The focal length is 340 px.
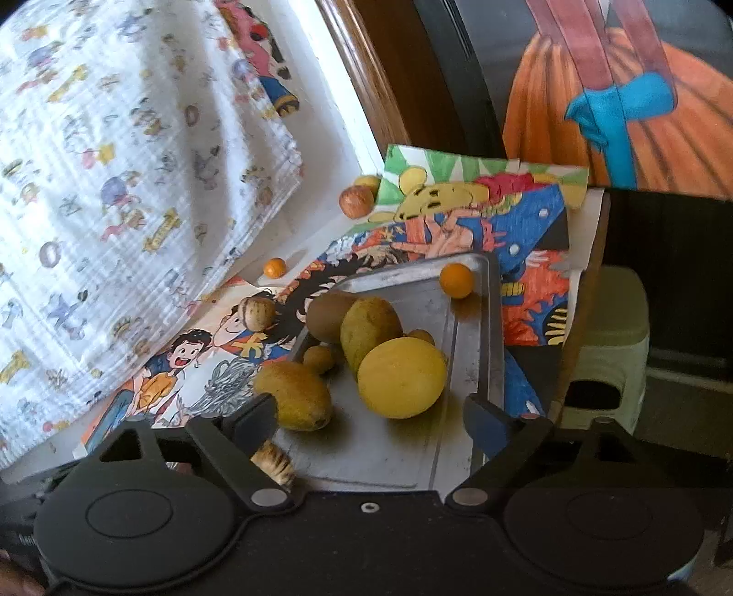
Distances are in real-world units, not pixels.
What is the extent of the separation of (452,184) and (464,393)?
0.449 meters

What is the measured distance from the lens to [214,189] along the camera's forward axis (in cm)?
47.7

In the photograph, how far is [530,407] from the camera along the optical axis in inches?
8.11

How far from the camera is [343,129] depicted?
0.649 m

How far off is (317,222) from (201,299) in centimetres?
27.3

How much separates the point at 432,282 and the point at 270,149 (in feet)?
1.234

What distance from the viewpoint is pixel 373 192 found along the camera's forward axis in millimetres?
634

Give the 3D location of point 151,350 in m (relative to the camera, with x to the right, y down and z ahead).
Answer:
(-0.325, 0.051, 0.434)

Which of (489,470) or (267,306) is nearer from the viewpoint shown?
(489,470)

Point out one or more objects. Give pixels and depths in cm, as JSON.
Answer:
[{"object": "pale green stool", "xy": [609, 344], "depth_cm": 53.0}]

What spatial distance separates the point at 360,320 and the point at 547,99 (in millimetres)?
647

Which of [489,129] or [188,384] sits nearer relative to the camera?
[188,384]

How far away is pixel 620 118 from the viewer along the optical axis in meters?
0.460

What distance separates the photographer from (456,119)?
0.702 meters

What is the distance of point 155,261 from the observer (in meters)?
0.414

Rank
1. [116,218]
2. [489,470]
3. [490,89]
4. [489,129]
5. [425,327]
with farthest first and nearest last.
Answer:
[489,129] → [490,89] → [116,218] → [425,327] → [489,470]

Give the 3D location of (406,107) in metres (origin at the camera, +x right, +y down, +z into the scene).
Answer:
(0.070, -0.401, 0.572)

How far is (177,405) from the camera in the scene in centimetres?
35.5
